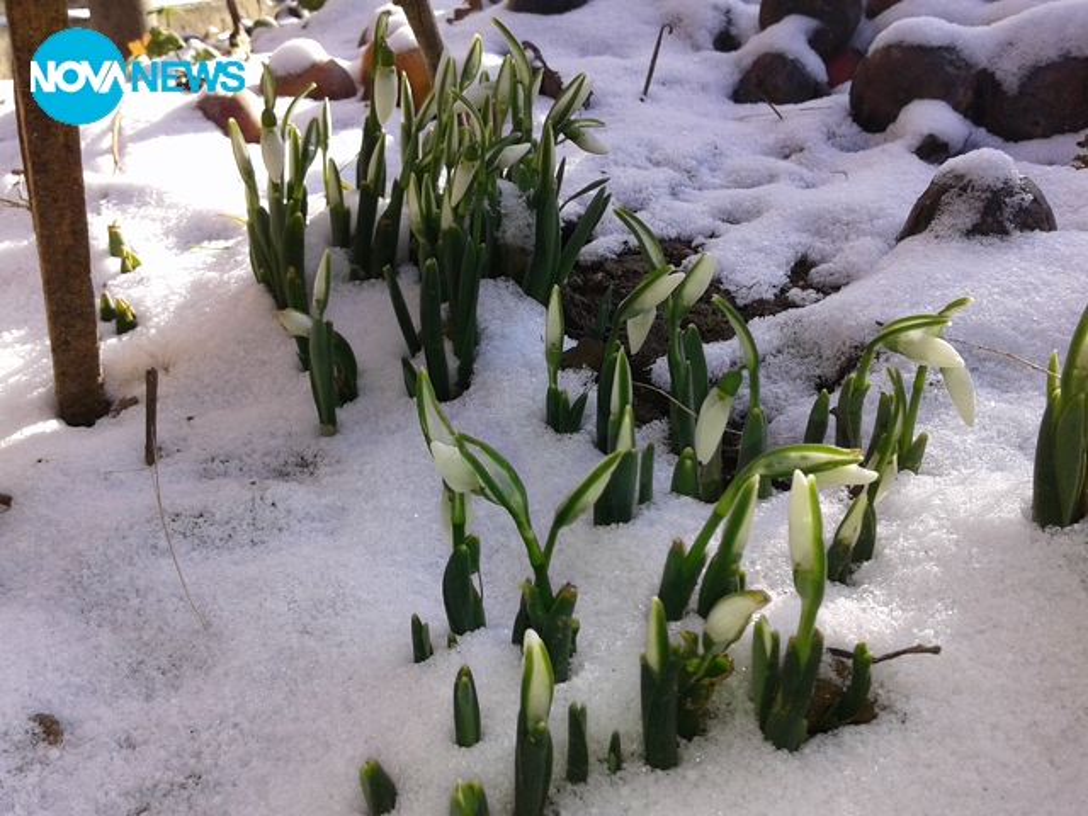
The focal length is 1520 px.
Input: The drooping white bloom near (x=804, y=522): how long, in centimetres? Reply in plain English.
Output: The real-world length of the drooping white bloom near (x=804, y=522) comes to approximately 2.3 cm.
Input: Determine the physical width of the green leaf near (x=1070, y=458). Answer in centimetres. Reply in plain English.
Output: The width of the green leaf near (x=1070, y=458) is 0.8 cm.
Input: Do you know how wide the drooping white bloom near (x=804, y=522) is, in centimetres? Reply in plain English.
Output: The span of the drooping white bloom near (x=804, y=522) from edge to edge is 0.7 cm.
Input: How far back from the lens is the green leaf near (x=1070, y=458), in centimetres? Reply in plain English.
Output: The estimated depth of the green leaf near (x=1070, y=458) from the camera is 41.4 cm.
